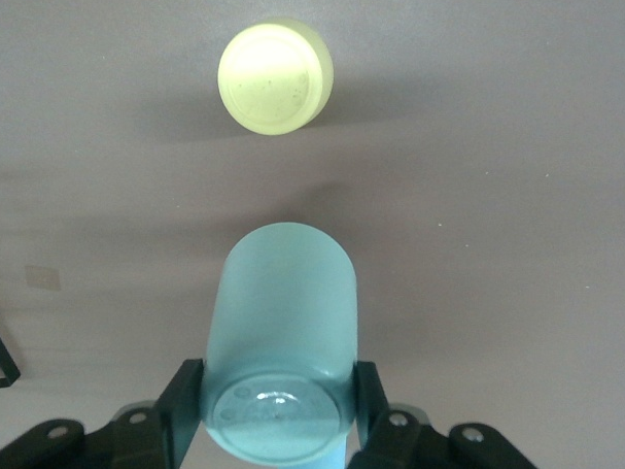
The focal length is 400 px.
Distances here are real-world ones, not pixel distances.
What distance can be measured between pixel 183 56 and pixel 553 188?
0.997 feet

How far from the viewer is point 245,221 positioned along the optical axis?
33.3 centimetres

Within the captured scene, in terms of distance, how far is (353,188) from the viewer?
0.322m

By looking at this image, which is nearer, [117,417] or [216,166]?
[117,417]

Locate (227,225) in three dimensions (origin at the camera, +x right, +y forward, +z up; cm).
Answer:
(-7.2, 33.4, 0.8)

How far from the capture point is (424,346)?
0.387 metres

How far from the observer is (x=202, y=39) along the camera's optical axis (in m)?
0.278

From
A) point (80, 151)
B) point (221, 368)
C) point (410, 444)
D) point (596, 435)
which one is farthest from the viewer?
point (596, 435)

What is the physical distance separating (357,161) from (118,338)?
28.1 cm

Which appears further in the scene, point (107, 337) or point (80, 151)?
point (107, 337)

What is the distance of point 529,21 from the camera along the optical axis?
27.5cm

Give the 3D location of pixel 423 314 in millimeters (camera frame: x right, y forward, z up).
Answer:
(103, 372, -75)

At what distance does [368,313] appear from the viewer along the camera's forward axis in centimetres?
37.1

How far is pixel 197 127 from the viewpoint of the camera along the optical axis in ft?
0.991

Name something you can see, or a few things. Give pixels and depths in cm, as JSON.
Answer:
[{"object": "pale mint green plastic tumbler", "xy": [280, 338], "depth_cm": 14.0}]

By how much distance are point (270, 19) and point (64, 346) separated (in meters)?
0.353

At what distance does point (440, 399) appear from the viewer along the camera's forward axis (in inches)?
16.30

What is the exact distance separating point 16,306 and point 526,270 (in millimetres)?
468
